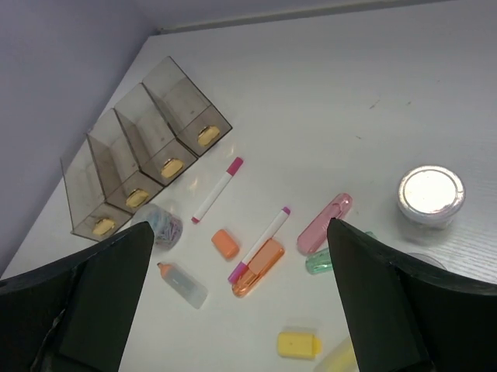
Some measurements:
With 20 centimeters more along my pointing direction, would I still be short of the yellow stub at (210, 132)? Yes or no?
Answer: Yes.
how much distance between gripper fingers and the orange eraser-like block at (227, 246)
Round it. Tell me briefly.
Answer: My estimate: 27 centimeters.
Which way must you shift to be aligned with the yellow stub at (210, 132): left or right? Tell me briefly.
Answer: Left, judging by the image.
